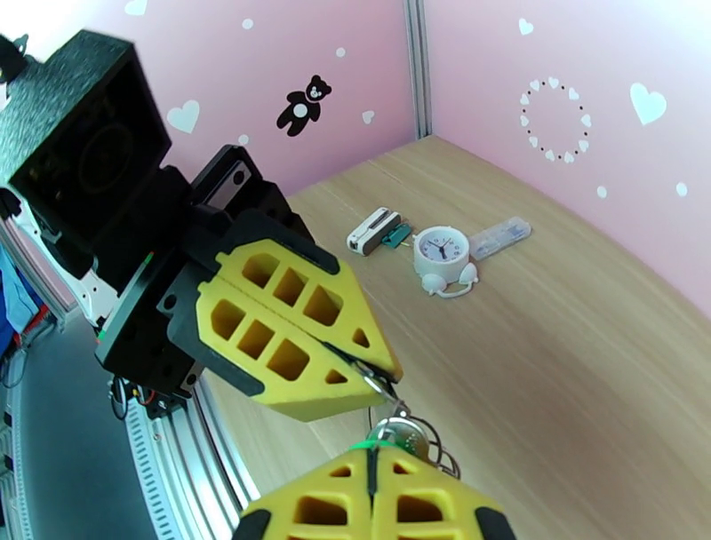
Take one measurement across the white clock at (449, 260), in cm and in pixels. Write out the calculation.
Actual size ~ 8.4 cm
Opposite edges: (415, 269), (470, 255)
Size in the image = sqrt((470 - 415)**2 + (269 - 255)**2) = 57 px
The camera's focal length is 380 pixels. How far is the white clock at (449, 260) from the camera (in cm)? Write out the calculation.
Distance = focal length * actual size / size in the image = 380 * 8.4 / 57 = 56.0 cm
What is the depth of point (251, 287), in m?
0.114
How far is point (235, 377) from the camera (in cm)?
10.4
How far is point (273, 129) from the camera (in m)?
0.745
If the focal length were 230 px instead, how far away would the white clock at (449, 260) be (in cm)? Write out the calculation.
Distance = focal length * actual size / size in the image = 230 * 8.4 / 57 = 33.9 cm
